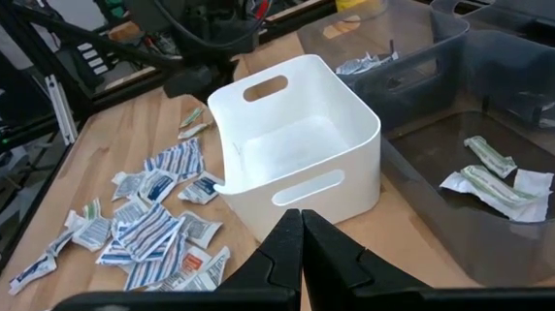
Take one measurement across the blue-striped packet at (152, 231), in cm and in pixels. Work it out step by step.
True span ≈ 5.8 cm
Edge pixels: (127, 249), (174, 217)
Span in pixels = √((174 - 127)² + (249 - 217)²) = 57 px
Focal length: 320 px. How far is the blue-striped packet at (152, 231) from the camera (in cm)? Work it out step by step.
Distance = focal length · true span / span in pixels = 320 · 5.8 / 57 = 32.6 cm
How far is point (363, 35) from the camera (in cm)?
47.8
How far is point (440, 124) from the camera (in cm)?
32.5
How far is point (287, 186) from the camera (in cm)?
22.6
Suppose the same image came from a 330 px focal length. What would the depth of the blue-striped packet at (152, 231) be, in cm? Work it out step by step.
Distance = focal length · true span / span in pixels = 330 · 5.8 / 57 = 33.6 cm
